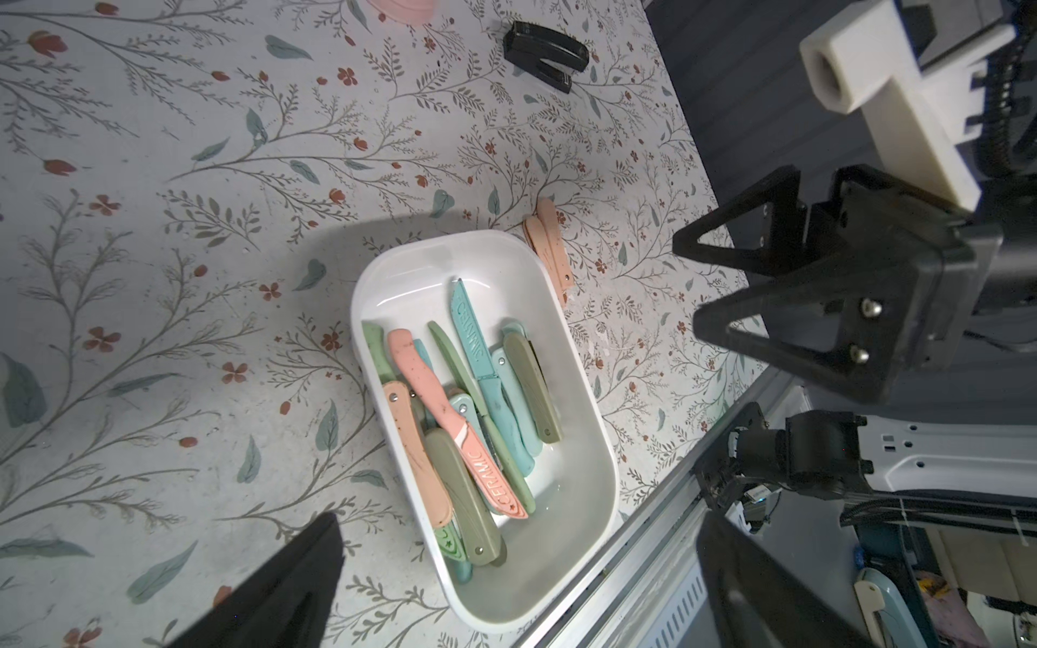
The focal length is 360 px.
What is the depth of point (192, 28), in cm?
25.9
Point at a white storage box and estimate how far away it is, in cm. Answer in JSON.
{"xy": [401, 295], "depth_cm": 29.7}
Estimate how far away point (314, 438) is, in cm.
24.6
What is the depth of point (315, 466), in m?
0.243
